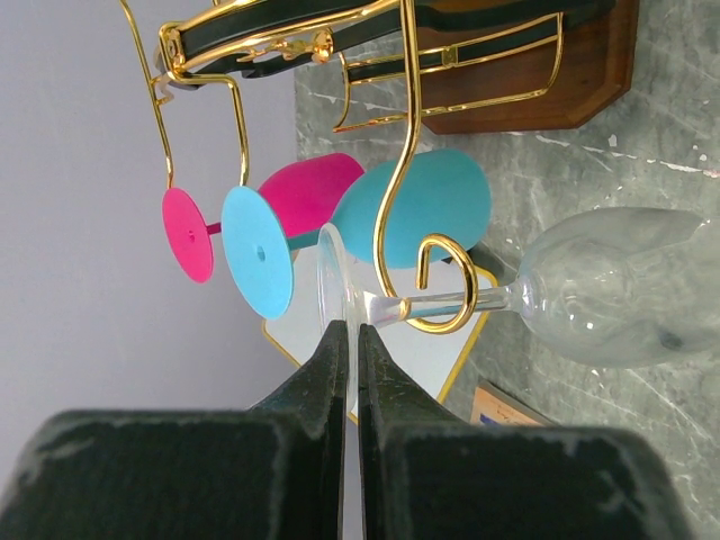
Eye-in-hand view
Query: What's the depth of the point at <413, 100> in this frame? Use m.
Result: 0.144
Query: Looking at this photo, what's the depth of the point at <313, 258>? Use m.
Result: 0.597
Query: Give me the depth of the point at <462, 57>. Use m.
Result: 0.377
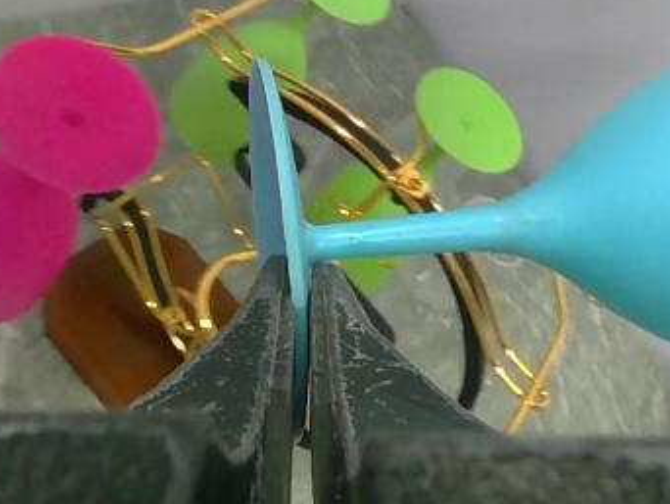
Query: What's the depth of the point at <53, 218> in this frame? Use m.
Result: 0.379
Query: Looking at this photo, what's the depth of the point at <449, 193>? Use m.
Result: 0.852
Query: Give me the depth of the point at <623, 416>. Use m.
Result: 0.832
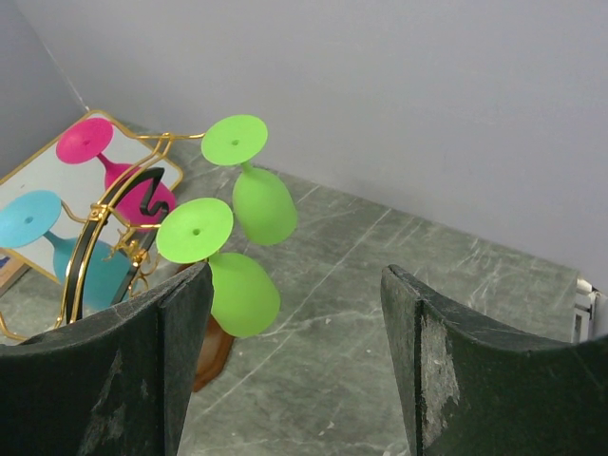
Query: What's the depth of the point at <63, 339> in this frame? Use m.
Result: 0.075
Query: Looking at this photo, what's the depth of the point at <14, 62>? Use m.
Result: 0.777
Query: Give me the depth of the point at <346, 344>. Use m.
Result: 0.560
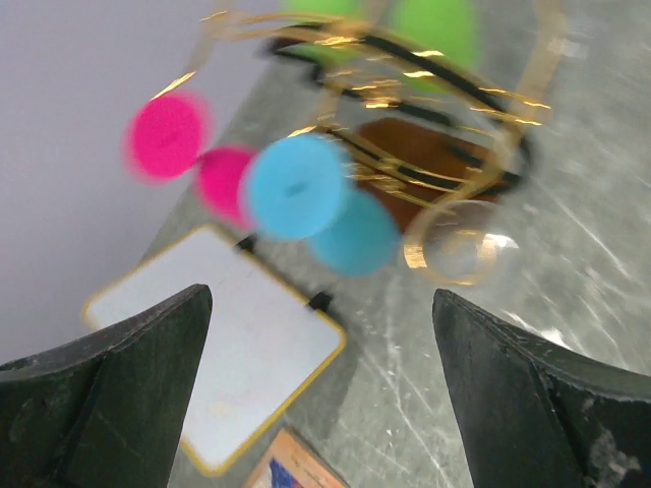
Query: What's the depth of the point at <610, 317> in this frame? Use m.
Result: 0.405
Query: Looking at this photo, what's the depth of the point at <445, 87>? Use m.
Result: 0.256
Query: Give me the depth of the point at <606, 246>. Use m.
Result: 0.421
